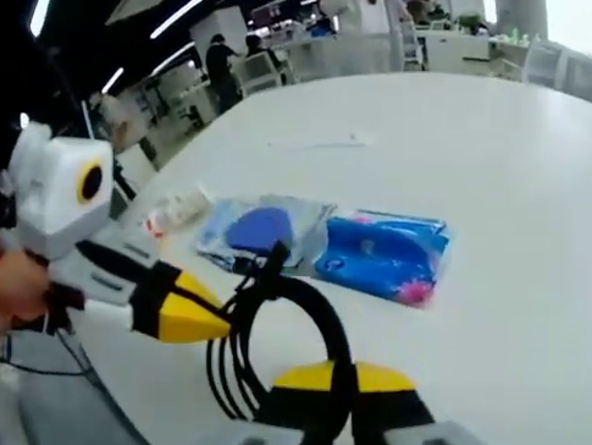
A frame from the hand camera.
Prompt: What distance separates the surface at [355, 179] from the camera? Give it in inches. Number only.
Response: 15

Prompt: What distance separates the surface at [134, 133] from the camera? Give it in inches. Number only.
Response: 80

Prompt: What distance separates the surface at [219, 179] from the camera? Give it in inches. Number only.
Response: 22

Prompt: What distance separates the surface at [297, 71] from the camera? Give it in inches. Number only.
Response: 89

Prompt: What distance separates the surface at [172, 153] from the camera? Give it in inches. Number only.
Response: 150

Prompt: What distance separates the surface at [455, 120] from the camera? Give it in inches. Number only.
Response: 17

